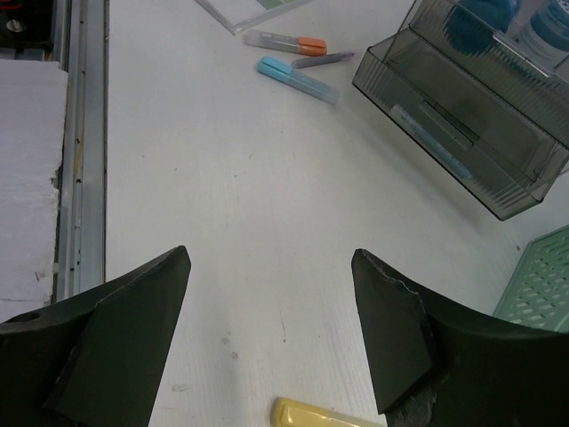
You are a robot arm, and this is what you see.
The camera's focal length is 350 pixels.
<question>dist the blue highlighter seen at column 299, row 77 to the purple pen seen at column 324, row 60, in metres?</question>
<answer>0.07</answer>
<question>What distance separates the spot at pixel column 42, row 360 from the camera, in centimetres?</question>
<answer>6</answer>
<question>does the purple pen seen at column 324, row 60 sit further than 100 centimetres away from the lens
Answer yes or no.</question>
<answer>No.</answer>
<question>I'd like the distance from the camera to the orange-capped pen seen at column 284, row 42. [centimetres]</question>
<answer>50</answer>
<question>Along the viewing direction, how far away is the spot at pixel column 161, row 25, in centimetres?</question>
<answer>47</answer>
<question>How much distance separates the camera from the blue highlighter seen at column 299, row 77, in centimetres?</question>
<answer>47</answer>
